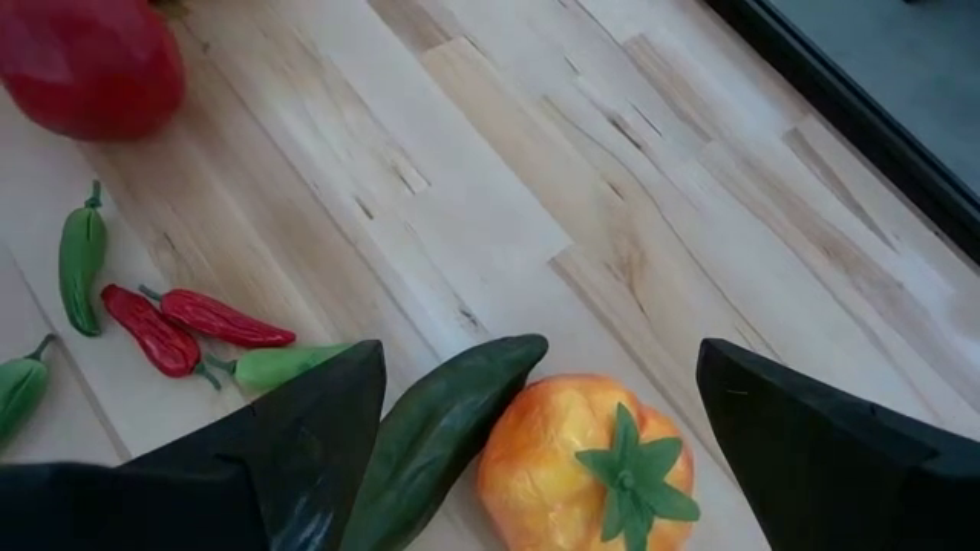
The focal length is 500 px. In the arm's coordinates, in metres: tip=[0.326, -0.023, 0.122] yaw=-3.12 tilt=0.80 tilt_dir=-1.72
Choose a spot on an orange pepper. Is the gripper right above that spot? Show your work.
Orange pepper: at (542, 495)
Where the gripper would land: (482, 429)
Error right in the picture ≈ 0.016 m
Error up in the picture ≈ -0.025 m
Picture right, in the arm's axes = (cos(yaw), sin(yaw)) = (cos(-3.12), sin(-3.12)) = (-1.000, -0.022)
Picture up, in the arm's axes = (-sin(yaw), cos(yaw)) = (0.022, -1.000)
Move = error right * picture right + error up * picture up = 0.016 * (-1.000, -0.022) + (-0.025) * (0.022, -1.000) = (-0.017, 0.025) m
Target = tip + move = (0.326, -0.023) + (-0.017, 0.025) = (0.309, 0.002) m
Distance to move = sqrt((-0.017)^2 + 0.025^2) = 0.030 m
Lined up (within 0.02 m)? 0.030 >= 0.02, so no
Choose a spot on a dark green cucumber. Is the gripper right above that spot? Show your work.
Dark green cucumber: at (434, 433)
Where the gripper would land: (482, 429)
Error right in the picture ≈ -0.019 m
Error up in the picture ≈ -0.003 m
Picture right, in the arm's axes = (cos(yaw), sin(yaw)) = (cos(-3.12), sin(-3.12)) = (-1.000, -0.022)
Picture up, in the arm's axes = (-sin(yaw), cos(yaw)) = (0.022, -1.000)
Move = error right * picture right + error up * picture up = -0.019 * (-1.000, -0.022) + (-0.003) * (0.022, -1.000) = (0.019, 0.003) m
Target = tip + move = (0.326, -0.023) + (0.019, 0.003) = (0.345, -0.020) m
Distance to move = sqrt(0.019^2 + 0.003^2) = 0.019 m
Lined up (within 0.02 m)? 0.019 < 0.02, so yes
